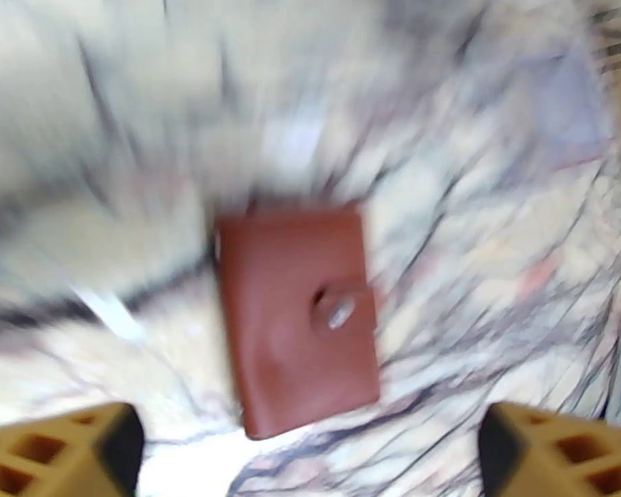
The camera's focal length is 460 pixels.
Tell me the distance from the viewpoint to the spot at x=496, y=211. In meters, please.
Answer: 0.31 meters
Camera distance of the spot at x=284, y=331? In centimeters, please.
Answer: 20 centimeters
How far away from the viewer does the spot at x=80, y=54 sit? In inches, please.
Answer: 7 inches
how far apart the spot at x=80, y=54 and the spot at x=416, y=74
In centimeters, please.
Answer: 20 centimeters
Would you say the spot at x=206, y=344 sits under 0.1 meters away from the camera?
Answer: nope
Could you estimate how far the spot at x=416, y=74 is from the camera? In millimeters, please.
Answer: 271 millimeters
